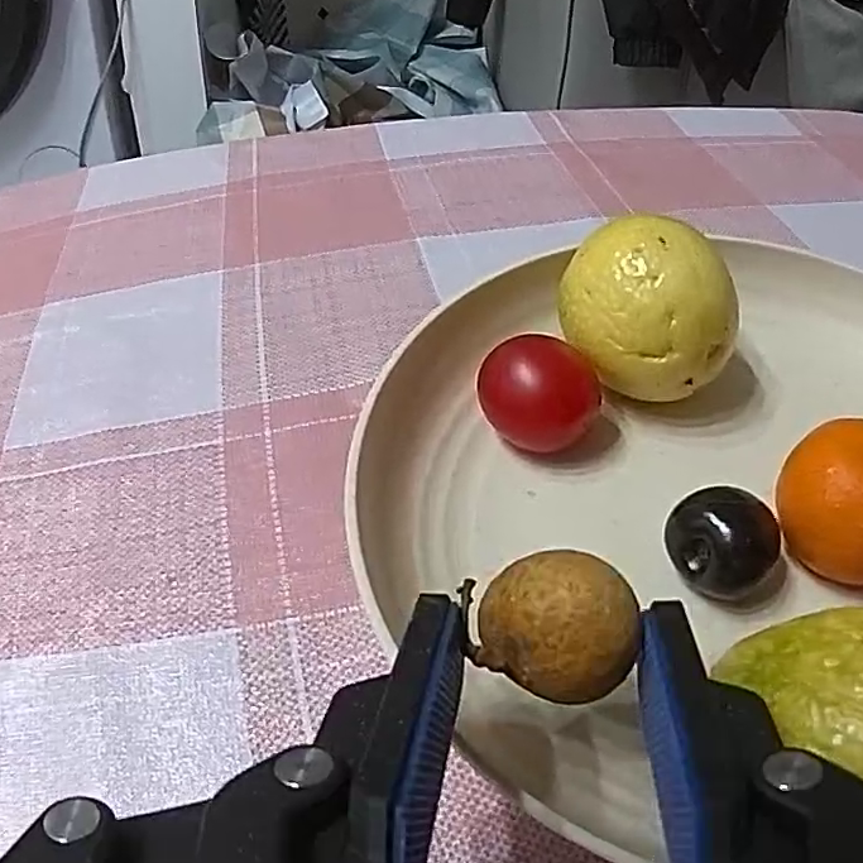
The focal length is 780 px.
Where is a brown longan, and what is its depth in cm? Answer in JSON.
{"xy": [560, 627], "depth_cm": 11.0}
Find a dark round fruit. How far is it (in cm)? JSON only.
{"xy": [720, 542], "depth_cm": 15.9}
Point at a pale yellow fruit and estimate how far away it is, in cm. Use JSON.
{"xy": [648, 305], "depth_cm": 18.7}
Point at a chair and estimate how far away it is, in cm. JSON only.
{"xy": [546, 28], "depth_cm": 100.5}
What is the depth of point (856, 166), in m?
0.363
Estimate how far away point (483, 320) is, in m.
0.211
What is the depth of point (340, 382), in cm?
22.1
